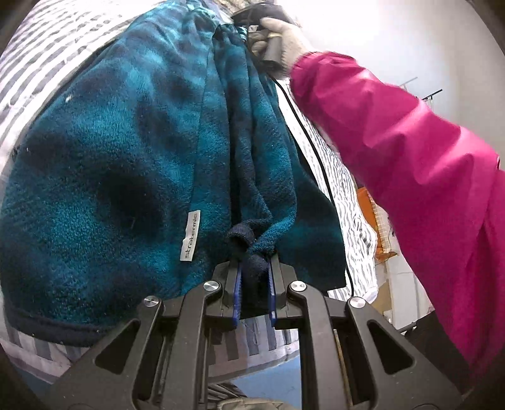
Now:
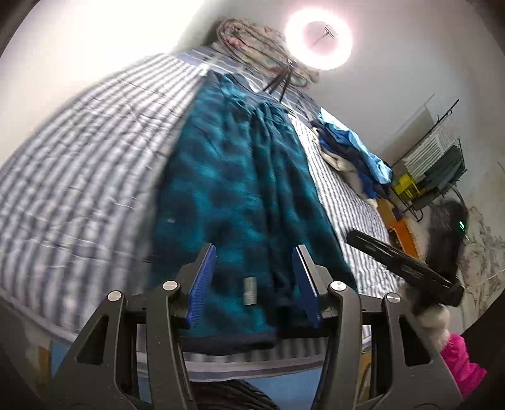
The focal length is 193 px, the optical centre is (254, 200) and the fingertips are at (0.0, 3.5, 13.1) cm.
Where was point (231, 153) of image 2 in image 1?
[187, 52]
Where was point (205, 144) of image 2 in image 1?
[155, 34]
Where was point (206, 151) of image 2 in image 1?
[155, 39]
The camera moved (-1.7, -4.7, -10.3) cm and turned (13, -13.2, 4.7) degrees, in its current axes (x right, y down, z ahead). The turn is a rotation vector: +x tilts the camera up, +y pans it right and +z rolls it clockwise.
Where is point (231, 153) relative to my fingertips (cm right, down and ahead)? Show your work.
In image 1: (187, 52)
Lens distortion: too large to triangulate
Depth ≈ 31.9 cm
Right of the camera ≈ -4.0 cm
Down from the camera ≈ -7.9 cm
From the fingertips = (right, down, depth) − fingertips = (-4.0, -7.9, 31.9) − (0.0, 3.5, 13.1) = (-4.0, -11.4, 18.8) cm
Would closing now pinch that exact spot? no
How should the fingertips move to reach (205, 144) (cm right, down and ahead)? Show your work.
In image 1: (155, 34)
Lens distortion: too large to triangulate
Depth ≈ 29.2 cm
Right of the camera ≈ -7.8 cm
Down from the camera ≈ -8.9 cm
From the fingertips = (right, down, depth) − fingertips = (-7.8, -8.9, 29.2) − (0.0, 3.5, 13.1) = (-7.8, -12.4, 16.1) cm
Would closing now pinch that exact spot? no
